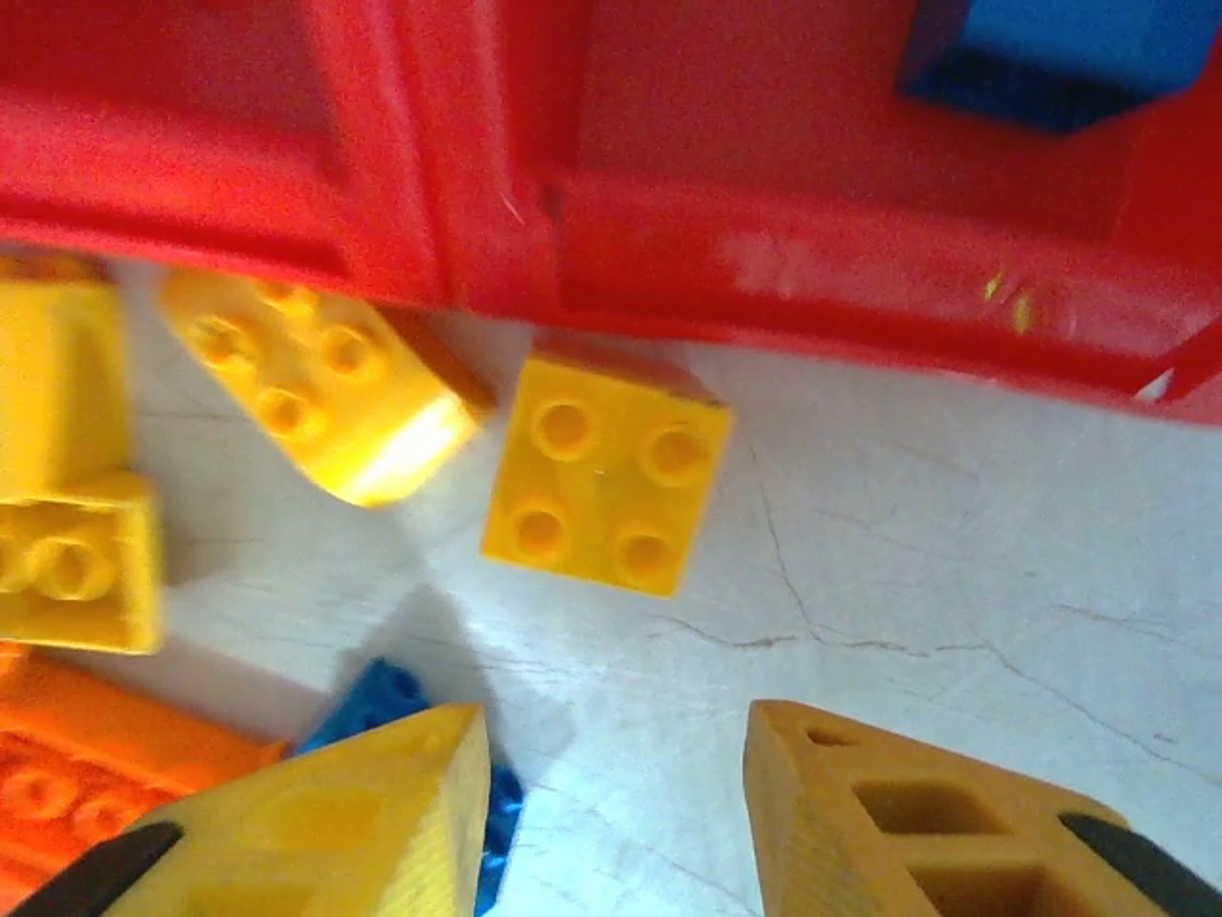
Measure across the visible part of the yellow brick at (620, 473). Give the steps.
True span: about 3.2 cm
Opposite edges: (506, 447), (708, 493)
Span in the image = sqrt((708 - 506)^2 + (493 - 447)^2) = 207 px
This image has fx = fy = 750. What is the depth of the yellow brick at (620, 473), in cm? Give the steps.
Depth = focal length * true span / span in the image = 750 * 3.2 / 207 = 11.6 cm
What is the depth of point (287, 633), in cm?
16.8
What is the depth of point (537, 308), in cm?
11.0
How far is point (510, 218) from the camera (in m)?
0.095
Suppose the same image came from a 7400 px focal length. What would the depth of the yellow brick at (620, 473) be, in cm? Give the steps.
Depth = focal length * true span / span in the image = 7400 * 3.2 / 207 = 114.4 cm
